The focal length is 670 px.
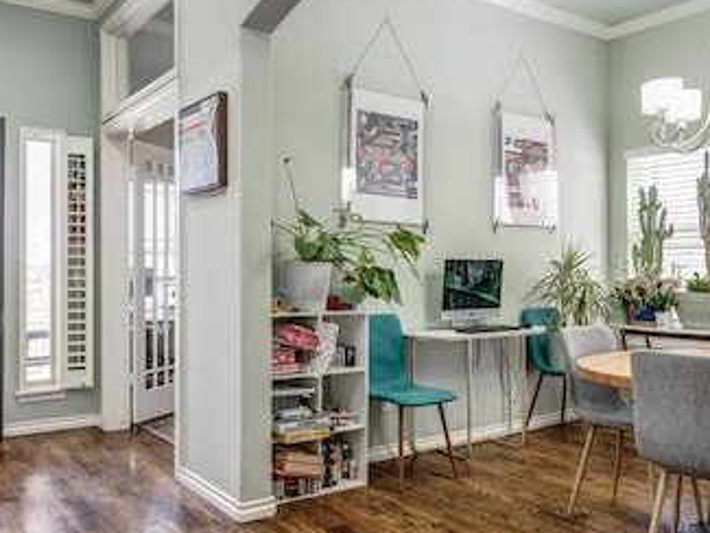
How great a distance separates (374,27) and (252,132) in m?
1.58

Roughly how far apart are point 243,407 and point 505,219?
2.63 meters

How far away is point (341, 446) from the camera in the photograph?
3.55 m

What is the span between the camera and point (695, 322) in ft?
15.3

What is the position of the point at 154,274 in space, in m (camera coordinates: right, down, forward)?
(-1.48, 0.05, 4.80)

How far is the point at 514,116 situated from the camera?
4.95m

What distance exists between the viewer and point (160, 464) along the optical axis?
381 cm

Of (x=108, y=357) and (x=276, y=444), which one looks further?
(x=108, y=357)

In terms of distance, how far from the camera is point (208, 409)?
326cm

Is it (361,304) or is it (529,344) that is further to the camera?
(529,344)

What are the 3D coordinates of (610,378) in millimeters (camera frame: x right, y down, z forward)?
(960, 427, 2659)

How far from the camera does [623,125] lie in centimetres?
561

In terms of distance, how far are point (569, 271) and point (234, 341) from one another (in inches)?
115

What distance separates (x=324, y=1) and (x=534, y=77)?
191 centimetres

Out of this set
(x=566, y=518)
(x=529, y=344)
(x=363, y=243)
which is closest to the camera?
(x=566, y=518)

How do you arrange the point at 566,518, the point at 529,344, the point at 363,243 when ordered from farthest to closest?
the point at 529,344 → the point at 363,243 → the point at 566,518

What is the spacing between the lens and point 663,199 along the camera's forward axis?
17.7 feet

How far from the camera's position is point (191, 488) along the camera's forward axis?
3.37 m

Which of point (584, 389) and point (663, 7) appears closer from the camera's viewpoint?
point (584, 389)

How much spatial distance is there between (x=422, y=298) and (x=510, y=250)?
0.92 metres

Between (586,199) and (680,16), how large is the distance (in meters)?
1.47

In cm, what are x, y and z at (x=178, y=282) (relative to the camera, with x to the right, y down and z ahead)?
(-95, 9, 349)

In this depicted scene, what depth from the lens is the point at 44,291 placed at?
447 cm
